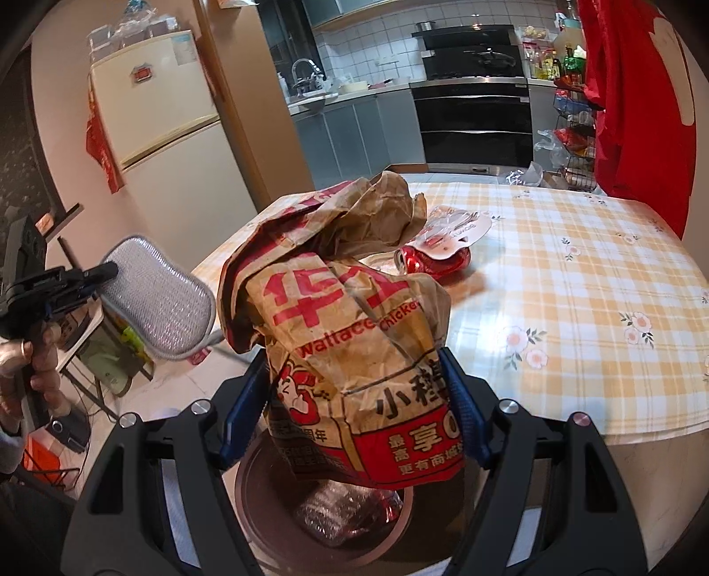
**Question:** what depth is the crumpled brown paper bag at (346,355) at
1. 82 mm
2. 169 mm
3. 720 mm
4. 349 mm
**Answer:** 1. 82 mm

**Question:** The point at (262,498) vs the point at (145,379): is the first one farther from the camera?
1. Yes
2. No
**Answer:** 2. No

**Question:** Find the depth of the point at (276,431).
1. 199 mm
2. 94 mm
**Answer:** 2. 94 mm

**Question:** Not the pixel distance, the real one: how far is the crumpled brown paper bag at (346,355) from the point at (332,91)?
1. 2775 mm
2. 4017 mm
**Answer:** 1. 2775 mm

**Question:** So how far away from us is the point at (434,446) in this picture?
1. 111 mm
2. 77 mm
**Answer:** 2. 77 mm

